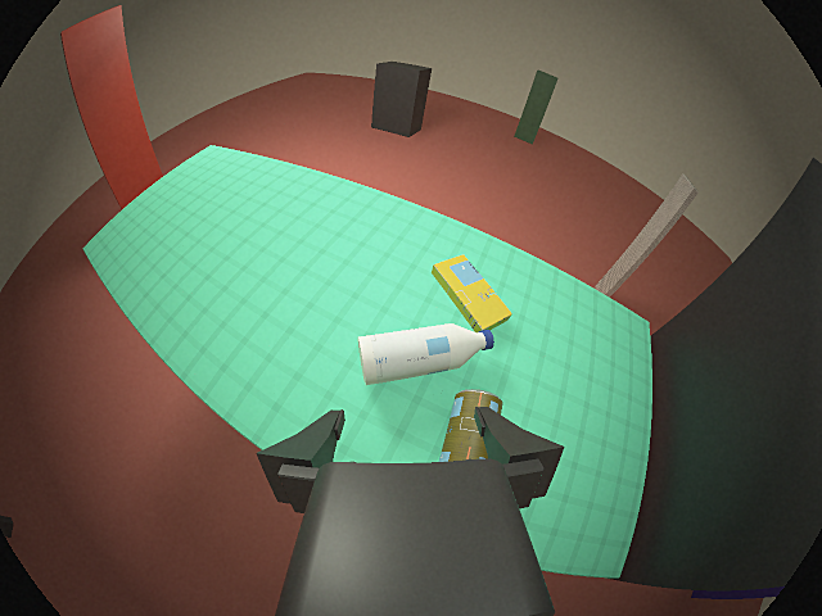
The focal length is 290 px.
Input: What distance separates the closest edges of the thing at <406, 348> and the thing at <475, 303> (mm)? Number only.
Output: 9
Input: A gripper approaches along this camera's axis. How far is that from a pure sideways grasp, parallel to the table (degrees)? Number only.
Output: 56
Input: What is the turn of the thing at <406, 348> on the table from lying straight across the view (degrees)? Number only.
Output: 14
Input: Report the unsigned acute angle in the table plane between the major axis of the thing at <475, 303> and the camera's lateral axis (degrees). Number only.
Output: 60
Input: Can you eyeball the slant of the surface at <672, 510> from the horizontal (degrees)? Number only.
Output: 90
